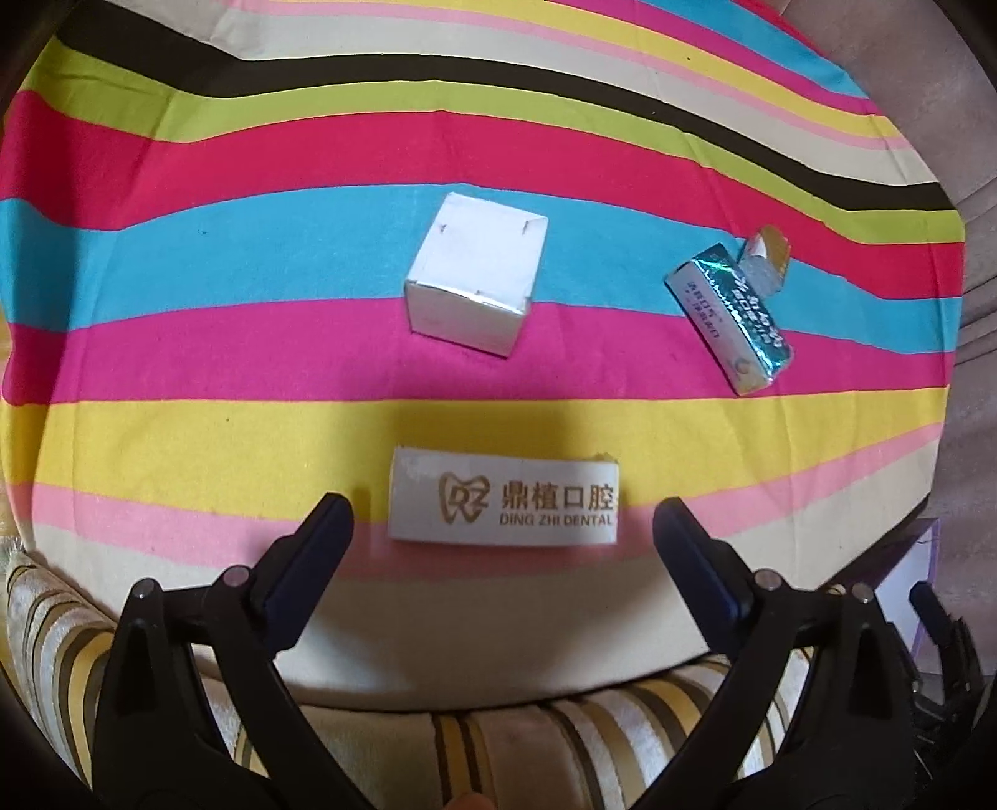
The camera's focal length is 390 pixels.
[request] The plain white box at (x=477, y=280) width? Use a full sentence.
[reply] The physical width of the plain white box at (x=477, y=280) comes out to 3.8 cm.
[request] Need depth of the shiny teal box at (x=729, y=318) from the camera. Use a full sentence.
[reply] The camera sees the shiny teal box at (x=729, y=318) at a depth of 15.0 cm.
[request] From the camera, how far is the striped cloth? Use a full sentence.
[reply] The distance between the camera and the striped cloth comes out to 11.5 cm.
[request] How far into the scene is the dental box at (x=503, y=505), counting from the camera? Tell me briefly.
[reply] The dental box at (x=503, y=505) sits 11.9 cm from the camera.
